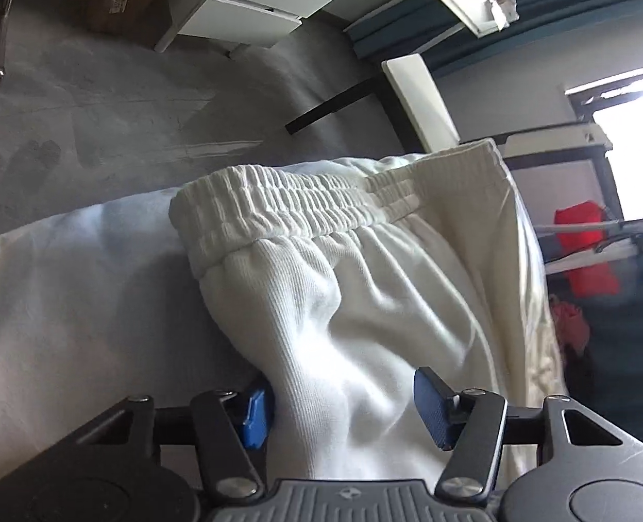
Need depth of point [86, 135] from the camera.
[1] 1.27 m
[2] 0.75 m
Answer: 2
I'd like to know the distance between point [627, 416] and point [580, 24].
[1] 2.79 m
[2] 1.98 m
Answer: 2
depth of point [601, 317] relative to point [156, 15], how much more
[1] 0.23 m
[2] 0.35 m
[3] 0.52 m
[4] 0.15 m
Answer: 3
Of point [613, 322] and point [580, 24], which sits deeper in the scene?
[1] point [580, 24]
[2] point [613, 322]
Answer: 2
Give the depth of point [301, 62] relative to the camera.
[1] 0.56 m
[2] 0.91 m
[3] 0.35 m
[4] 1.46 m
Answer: 4
